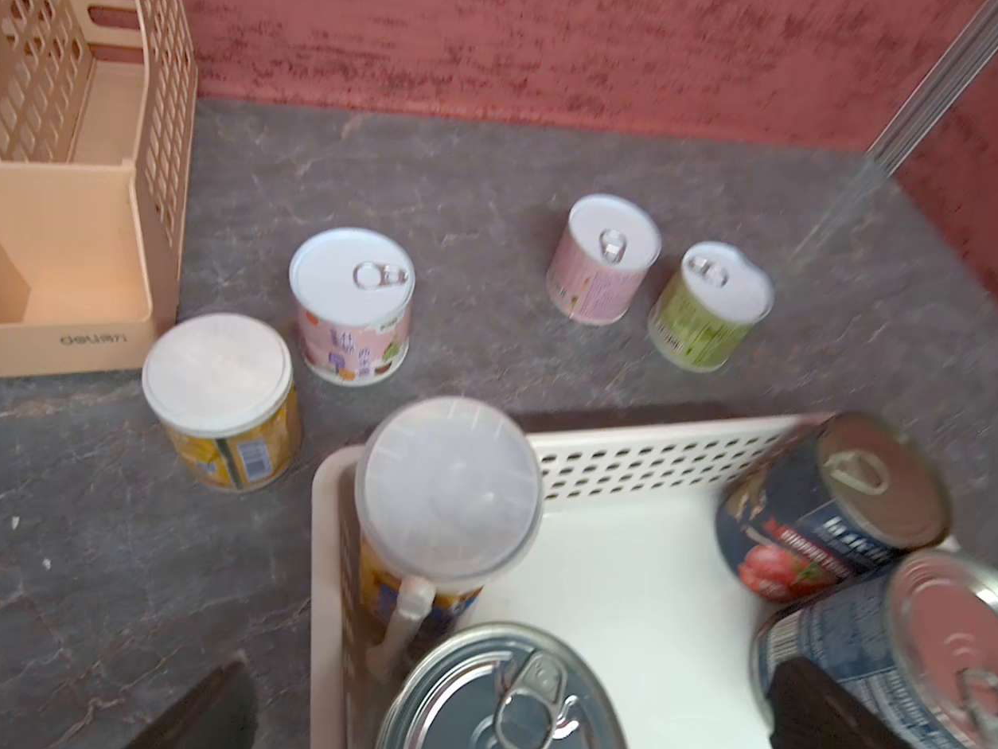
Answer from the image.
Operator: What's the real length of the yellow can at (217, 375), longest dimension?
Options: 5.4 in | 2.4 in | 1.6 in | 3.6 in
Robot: 3.6 in
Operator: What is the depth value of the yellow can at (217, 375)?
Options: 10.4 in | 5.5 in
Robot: 10.4 in
